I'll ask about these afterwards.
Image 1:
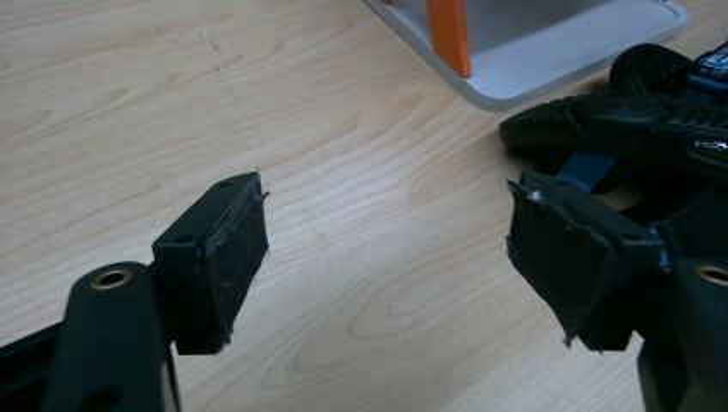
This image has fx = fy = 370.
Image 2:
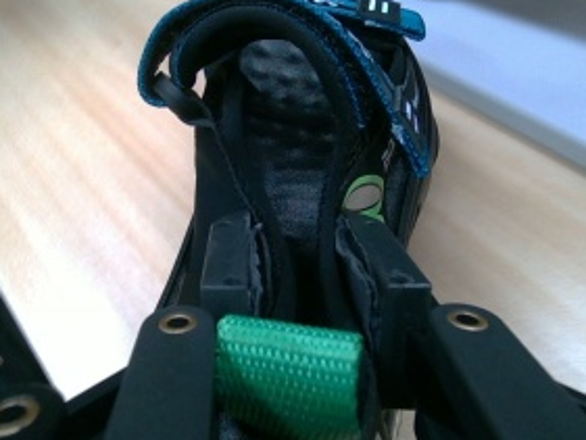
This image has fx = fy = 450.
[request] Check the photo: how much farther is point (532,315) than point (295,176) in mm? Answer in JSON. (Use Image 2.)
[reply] {"value_mm": 67}
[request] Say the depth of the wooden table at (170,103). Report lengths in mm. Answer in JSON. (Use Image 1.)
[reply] {"value_mm": 254}
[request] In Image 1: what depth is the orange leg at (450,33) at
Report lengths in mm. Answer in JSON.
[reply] {"value_mm": 258}
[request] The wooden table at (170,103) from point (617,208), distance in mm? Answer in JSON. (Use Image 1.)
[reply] {"value_mm": 296}
